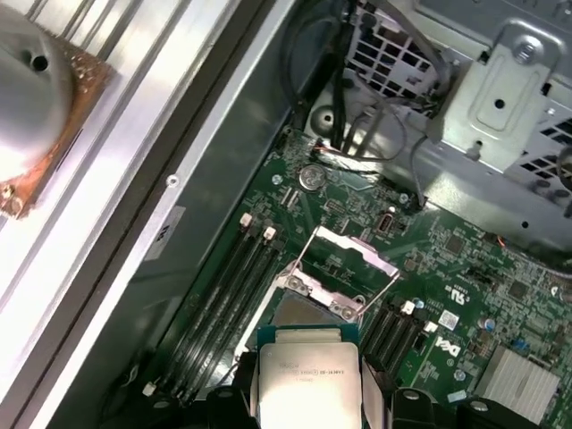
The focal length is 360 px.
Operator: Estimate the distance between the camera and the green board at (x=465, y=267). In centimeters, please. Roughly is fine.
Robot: about 27 cm
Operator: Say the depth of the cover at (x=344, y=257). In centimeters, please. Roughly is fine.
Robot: about 28 cm
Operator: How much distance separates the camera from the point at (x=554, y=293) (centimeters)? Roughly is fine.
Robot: about 27 cm
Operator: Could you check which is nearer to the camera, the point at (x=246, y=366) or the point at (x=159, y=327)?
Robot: the point at (x=246, y=366)
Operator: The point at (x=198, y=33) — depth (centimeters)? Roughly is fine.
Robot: about 32 cm
